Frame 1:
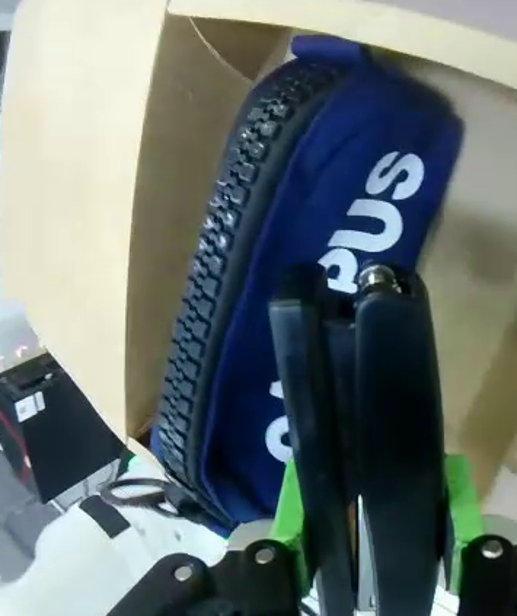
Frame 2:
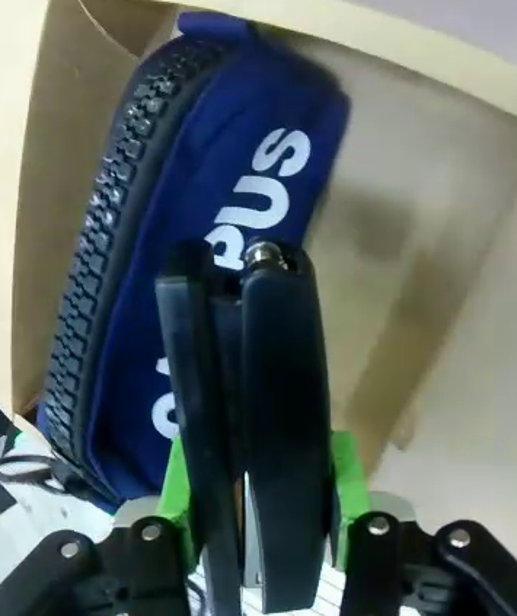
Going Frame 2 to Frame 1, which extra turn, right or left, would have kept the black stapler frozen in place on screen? right
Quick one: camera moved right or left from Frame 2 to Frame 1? left
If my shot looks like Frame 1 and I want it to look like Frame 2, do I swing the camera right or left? right
